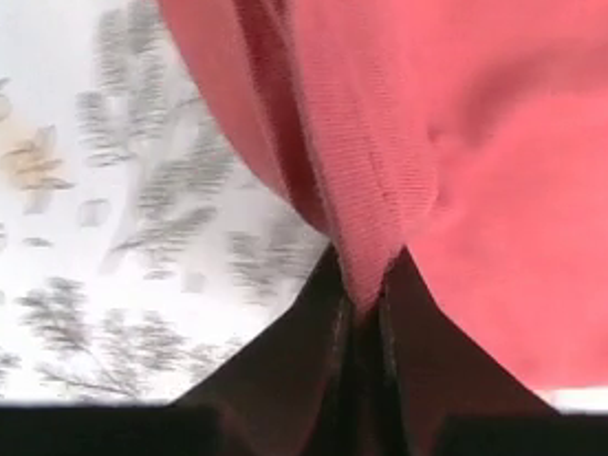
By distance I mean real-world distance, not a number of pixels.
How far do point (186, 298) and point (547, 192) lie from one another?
0.09 meters

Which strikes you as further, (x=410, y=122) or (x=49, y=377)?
(x=49, y=377)

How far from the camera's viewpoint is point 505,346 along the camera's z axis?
0.19m

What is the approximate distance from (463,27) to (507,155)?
0.092ft

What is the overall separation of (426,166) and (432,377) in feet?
0.30

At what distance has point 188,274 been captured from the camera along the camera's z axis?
201 mm

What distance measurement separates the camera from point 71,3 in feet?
0.59

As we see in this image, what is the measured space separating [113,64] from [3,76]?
0.02 m

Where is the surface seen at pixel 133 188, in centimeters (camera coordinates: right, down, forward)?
(-3.7, -0.9, 19.4)

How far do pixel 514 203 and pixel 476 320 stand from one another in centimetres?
2.8

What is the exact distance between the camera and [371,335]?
104 mm

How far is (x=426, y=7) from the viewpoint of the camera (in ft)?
0.56

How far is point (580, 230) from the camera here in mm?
185

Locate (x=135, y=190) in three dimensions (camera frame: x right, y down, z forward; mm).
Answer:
(-37, -9, 194)

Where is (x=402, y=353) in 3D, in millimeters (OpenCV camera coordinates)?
(11, 13, 93)

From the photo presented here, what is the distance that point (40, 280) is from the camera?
20.2 cm

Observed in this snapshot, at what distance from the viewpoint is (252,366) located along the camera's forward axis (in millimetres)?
92

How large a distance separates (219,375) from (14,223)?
0.12 meters

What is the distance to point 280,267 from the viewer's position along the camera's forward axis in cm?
20.0
